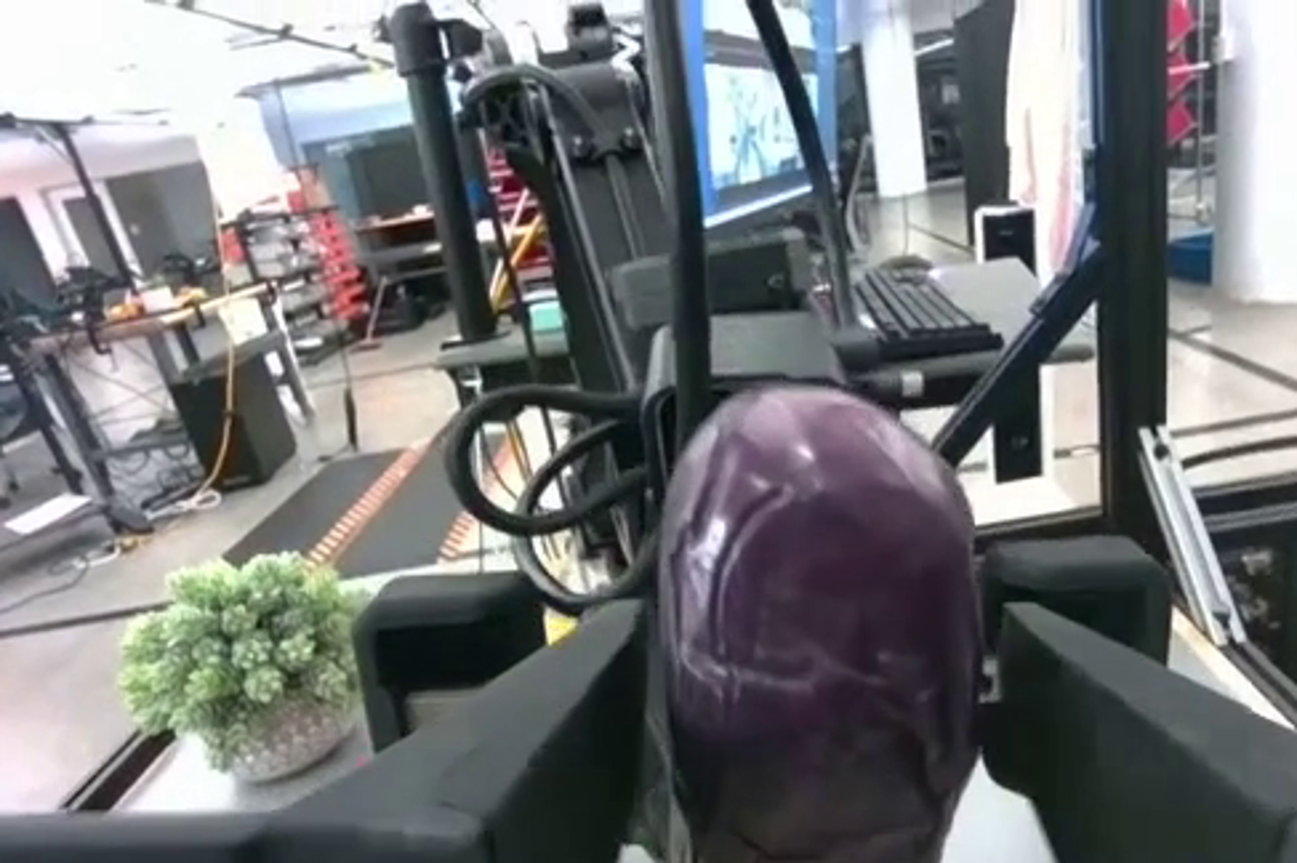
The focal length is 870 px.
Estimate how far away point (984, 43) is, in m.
4.672
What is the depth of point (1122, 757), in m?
0.078
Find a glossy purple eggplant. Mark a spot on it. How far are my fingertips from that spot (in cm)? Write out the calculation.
Where the fingertips would meet: at (828, 638), depth ≈ 11.0 cm
Glossy purple eggplant: at (821, 621), depth ≈ 8.4 cm
Forward = object depth − fingertip depth = 8.4 − 11.0 = -2.6 cm
Right of the fingertips ≈ -0.3 cm
Down from the fingertips ≈ -0.6 cm
Distance = √(forward² + right² + down²) = √((-2.6)² + (-0.3)² + (-0.6)²) = 2.7 cm
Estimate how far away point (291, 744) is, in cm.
53.2
